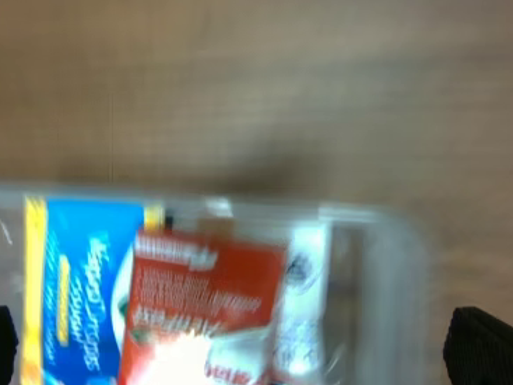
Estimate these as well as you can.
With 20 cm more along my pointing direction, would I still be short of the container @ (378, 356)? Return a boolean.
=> False
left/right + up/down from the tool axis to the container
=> Right 8.6 cm; down 13.1 cm.
